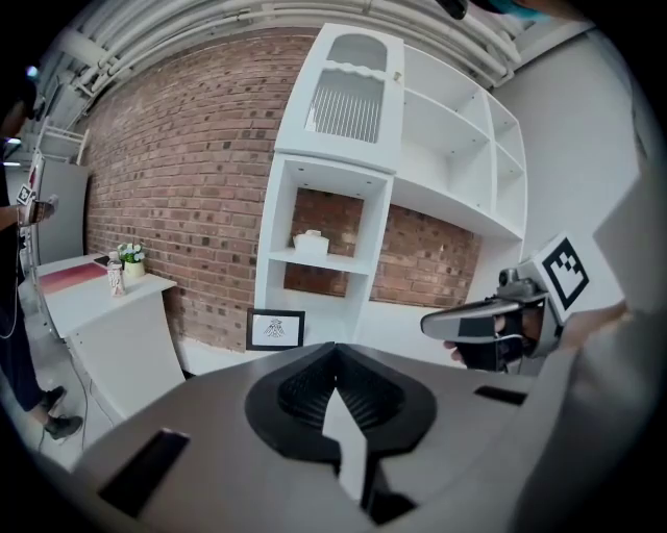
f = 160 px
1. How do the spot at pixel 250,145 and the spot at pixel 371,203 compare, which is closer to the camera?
the spot at pixel 371,203
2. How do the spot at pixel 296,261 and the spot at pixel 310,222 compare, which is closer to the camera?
the spot at pixel 296,261
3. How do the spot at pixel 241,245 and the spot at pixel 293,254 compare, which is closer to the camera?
the spot at pixel 293,254
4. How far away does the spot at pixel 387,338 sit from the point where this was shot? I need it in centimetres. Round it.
~54 centimeters
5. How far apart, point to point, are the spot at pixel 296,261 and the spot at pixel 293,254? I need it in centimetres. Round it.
~4 centimeters
